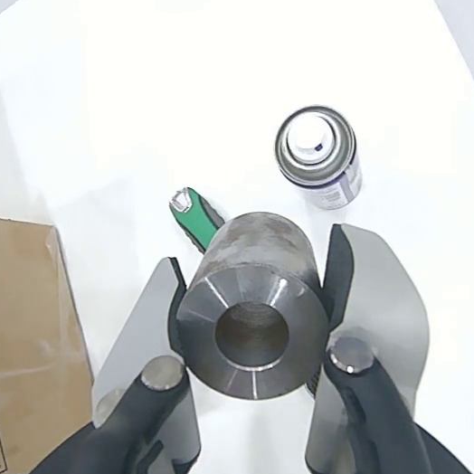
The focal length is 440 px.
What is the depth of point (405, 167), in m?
0.31
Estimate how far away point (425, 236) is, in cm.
30.7
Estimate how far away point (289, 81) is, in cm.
33.2
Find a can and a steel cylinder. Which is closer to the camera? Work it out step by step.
Can: at (317, 156), depth ≈ 22.6 cm
Steel cylinder: at (248, 325), depth ≈ 10.4 cm
Comparison: 10.4 < 22.6
Closer to the camera: steel cylinder
